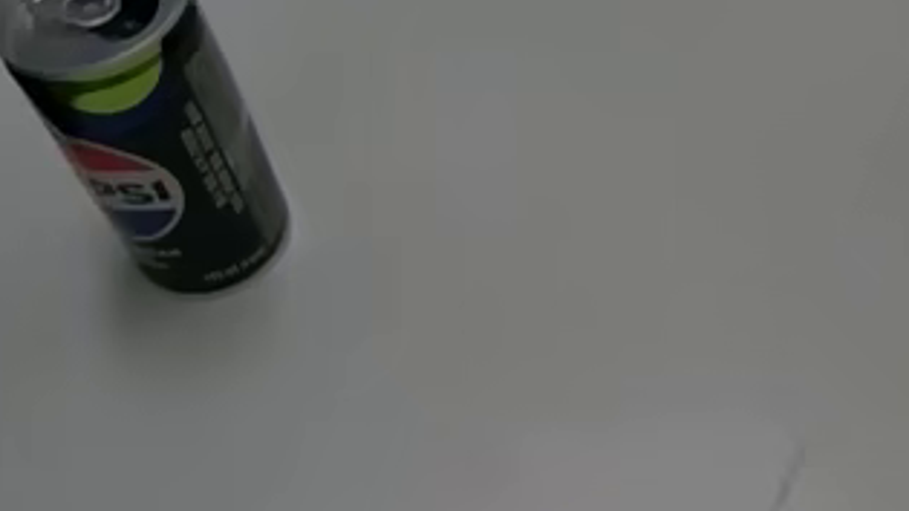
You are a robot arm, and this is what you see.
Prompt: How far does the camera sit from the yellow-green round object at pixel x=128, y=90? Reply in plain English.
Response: 28.7 centimetres or so.

